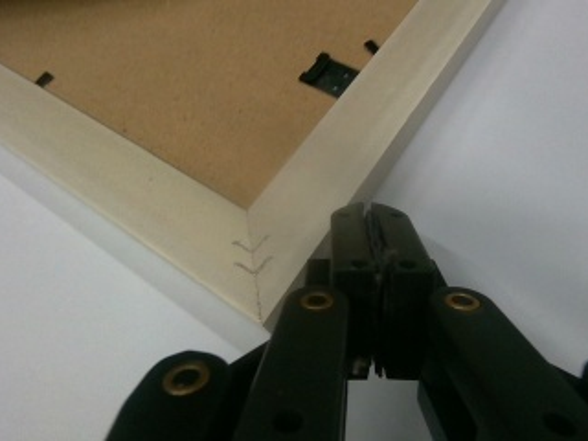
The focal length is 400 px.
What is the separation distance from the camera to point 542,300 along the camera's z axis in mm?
107

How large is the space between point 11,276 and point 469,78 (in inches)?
6.71

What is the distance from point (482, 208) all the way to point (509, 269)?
0.068 feet

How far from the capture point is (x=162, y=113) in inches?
7.09

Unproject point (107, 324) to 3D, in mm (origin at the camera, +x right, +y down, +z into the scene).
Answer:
(-55, 31, 123)

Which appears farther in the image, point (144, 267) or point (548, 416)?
point (144, 267)

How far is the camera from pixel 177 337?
9.9 cm

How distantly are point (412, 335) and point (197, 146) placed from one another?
4.87 inches

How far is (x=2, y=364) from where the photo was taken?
12.2 cm

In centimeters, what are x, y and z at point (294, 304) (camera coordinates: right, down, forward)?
(0.0, 1.5, 7.1)

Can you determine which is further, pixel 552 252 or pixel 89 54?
pixel 89 54

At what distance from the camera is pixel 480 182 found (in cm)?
12.6

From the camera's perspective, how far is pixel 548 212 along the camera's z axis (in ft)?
0.387

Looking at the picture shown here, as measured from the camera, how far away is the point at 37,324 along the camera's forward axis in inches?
4.95

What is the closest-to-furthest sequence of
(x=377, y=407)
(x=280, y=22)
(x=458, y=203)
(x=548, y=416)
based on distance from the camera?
(x=548, y=416)
(x=377, y=407)
(x=458, y=203)
(x=280, y=22)

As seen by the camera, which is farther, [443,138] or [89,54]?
[89,54]

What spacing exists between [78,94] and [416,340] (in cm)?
18.6

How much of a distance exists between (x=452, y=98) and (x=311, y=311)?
10.7cm

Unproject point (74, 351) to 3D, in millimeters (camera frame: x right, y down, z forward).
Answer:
(-63, 38, 120)

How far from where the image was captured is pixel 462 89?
0.462 ft

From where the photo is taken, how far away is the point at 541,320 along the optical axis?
0.105 meters

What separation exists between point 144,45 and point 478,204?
6.65 inches

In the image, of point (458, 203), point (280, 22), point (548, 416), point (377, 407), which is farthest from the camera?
point (280, 22)
